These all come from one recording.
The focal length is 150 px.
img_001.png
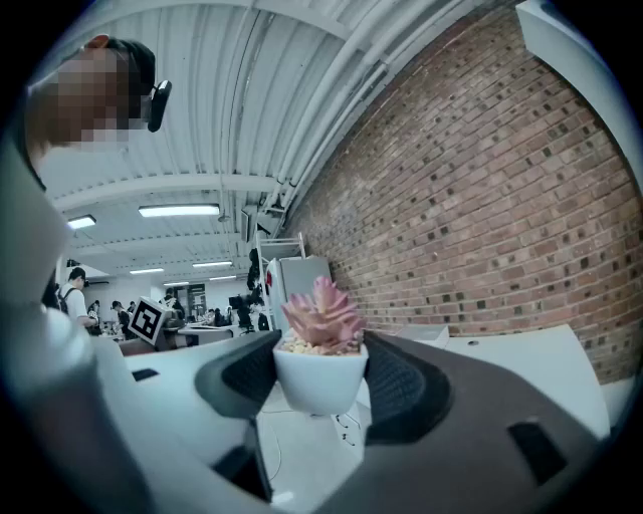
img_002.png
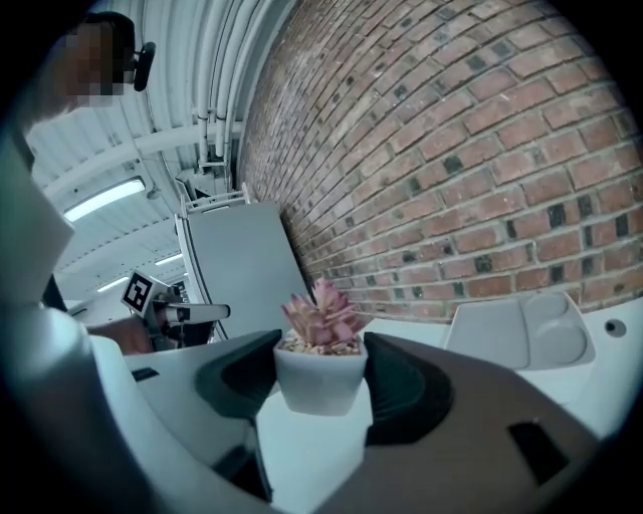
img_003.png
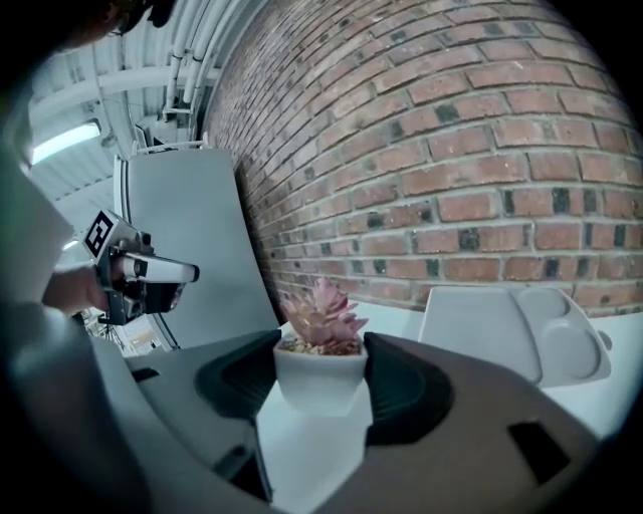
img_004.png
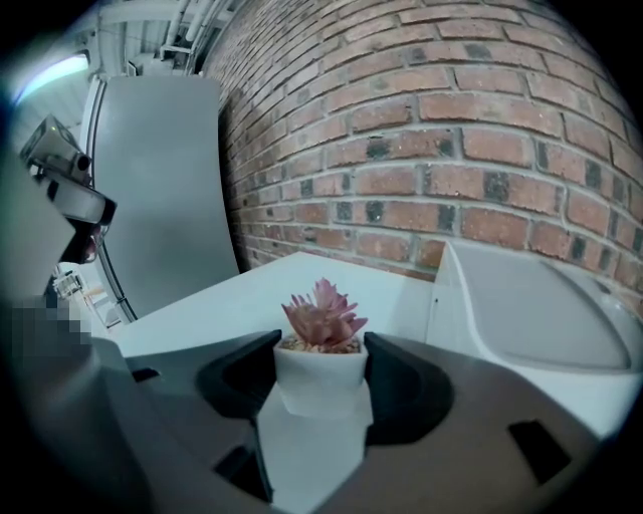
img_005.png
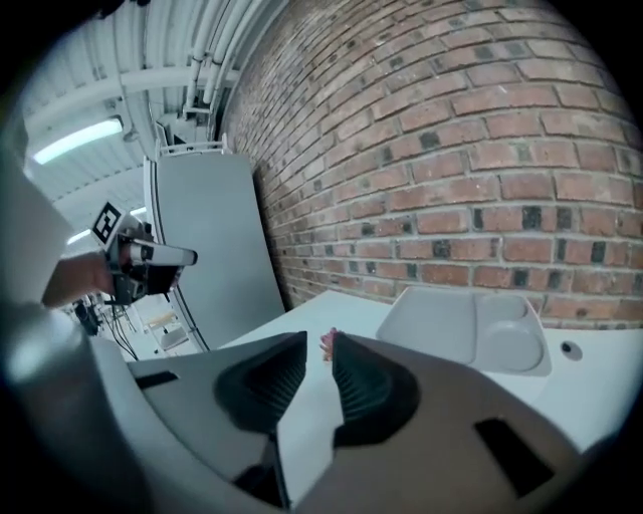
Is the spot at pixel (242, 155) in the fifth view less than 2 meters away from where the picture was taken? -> yes
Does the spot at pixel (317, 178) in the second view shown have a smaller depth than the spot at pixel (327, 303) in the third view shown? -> no
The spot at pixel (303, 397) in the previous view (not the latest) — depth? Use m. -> 0.07 meters
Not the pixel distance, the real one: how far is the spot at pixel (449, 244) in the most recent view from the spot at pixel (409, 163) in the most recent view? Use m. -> 0.20 meters
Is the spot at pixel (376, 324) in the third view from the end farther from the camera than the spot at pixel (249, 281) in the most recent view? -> no
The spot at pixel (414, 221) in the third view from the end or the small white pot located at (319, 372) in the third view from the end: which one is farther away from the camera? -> the spot at pixel (414, 221) in the third view from the end
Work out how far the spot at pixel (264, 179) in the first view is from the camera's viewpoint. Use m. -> 2.02 meters
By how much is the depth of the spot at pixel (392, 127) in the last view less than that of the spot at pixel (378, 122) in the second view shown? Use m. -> 0.06 meters
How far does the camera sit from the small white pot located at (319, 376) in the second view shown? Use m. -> 0.07 meters
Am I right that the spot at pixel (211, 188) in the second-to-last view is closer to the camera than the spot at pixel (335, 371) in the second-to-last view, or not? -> no
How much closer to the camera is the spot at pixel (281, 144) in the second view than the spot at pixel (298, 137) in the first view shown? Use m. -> 0.47 meters
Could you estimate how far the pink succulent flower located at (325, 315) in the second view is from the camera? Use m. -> 0.08 meters
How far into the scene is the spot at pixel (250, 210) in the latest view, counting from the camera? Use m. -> 0.75 meters
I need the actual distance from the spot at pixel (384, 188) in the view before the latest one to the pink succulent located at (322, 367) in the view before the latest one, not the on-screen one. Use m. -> 0.27 meters
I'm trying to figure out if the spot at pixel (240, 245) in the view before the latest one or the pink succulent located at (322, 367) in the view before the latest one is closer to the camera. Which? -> the pink succulent located at (322, 367) in the view before the latest one
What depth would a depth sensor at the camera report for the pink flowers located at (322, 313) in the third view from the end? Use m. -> 0.08 meters
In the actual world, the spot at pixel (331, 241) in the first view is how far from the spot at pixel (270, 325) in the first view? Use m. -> 1.17 meters
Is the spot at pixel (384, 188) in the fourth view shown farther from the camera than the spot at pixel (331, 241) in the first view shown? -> no
